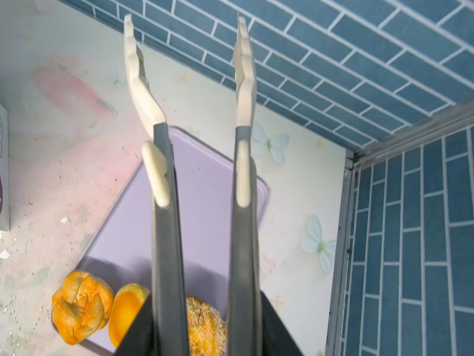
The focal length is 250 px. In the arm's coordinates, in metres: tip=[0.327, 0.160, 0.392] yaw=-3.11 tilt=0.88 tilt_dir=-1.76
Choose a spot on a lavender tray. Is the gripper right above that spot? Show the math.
Lavender tray: at (117, 256)
Spot straight below the gripper: (199, 304)
Offset right in the image ≈ -0.053 m
Offset up in the image ≈ 0.031 m
Image right, in the arm's axes = (cos(yaw), sin(yaw)) = (cos(-3.11), sin(-3.11)) = (-1.000, -0.032)
Image up, in the arm's axes = (-sin(yaw), cos(yaw)) = (0.032, -1.000)
Move = offset right × image right + offset up × image up = -0.053 × (-1.000, -0.032) + 0.031 × (0.032, -1.000) = (0.054, -0.029) m
Goal = tip + move = (0.327, 0.160) + (0.054, -0.029) = (0.381, 0.131) m
Length of the move = √(0.054² + (-0.029)²) = 0.061 m
Lined up (within 0.02 m)? 0.061 ≥ 0.02, so no
